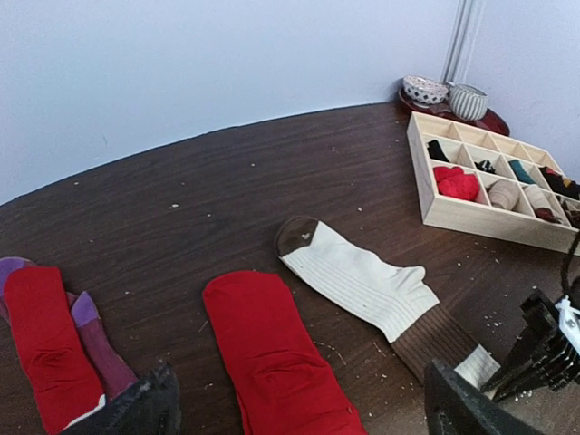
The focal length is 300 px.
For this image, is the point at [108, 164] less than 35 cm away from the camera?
no
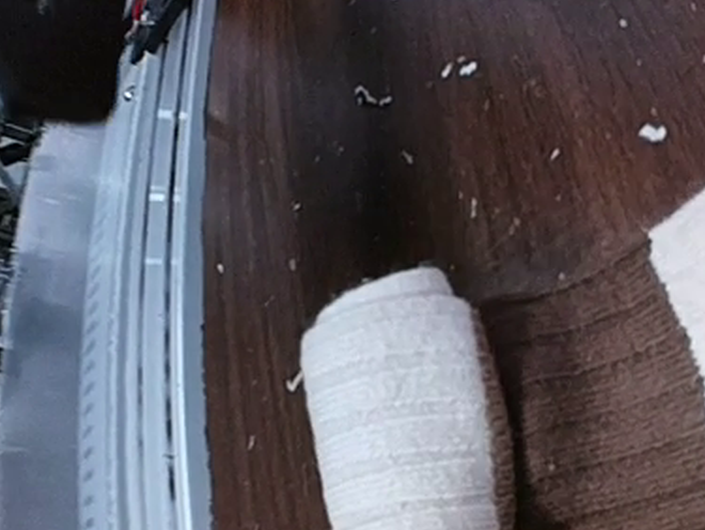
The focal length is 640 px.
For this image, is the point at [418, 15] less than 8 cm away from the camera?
no
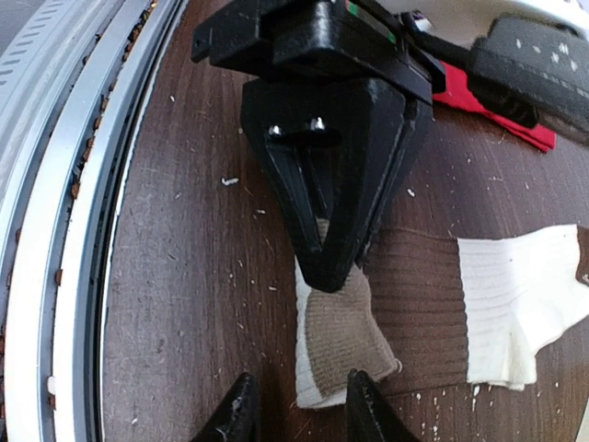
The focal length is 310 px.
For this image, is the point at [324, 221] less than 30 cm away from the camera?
yes
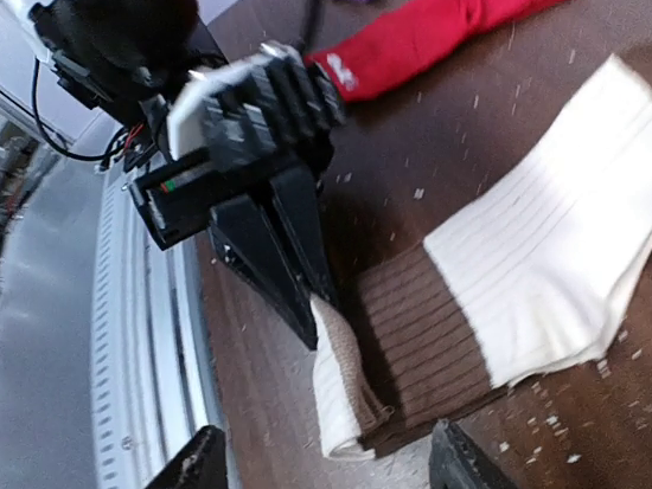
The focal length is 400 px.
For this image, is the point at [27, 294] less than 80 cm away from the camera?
yes
